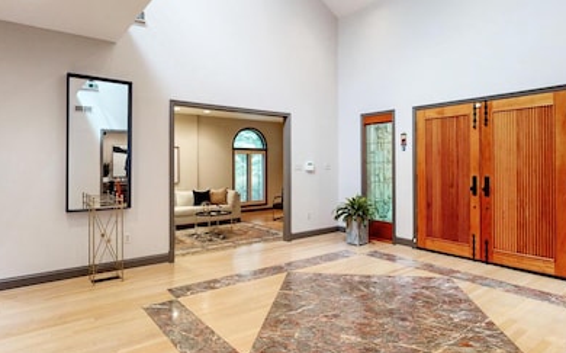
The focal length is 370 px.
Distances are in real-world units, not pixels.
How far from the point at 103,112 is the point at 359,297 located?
11.6ft

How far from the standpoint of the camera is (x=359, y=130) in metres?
6.66

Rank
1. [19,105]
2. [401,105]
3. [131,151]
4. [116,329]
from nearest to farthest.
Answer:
[116,329], [19,105], [131,151], [401,105]

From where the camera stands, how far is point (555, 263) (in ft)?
14.5

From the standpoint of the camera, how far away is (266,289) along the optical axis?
3986 millimetres

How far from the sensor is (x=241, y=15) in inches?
223

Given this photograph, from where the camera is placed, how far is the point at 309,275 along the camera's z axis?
449 cm

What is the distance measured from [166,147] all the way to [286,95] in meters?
2.36

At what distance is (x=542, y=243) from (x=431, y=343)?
2628 millimetres

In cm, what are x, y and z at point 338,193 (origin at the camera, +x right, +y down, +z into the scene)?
(105, 32, 708)

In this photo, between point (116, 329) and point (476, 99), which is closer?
point (116, 329)

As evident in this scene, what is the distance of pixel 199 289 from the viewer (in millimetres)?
3953

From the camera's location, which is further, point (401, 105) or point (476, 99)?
point (401, 105)

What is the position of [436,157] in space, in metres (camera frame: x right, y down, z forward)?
(2.27, -0.30, 5.54)

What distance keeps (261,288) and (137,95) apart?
2.85 metres

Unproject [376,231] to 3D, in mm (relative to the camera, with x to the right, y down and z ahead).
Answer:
(1625, 951, 6529)

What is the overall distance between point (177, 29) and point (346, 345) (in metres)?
4.36

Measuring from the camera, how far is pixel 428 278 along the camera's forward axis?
441 cm

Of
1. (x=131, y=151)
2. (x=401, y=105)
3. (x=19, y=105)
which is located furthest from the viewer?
(x=401, y=105)

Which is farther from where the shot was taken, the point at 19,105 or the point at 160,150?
the point at 160,150

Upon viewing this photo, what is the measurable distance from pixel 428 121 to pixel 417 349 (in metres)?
3.73

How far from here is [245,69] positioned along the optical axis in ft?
18.8

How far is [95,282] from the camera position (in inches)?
161
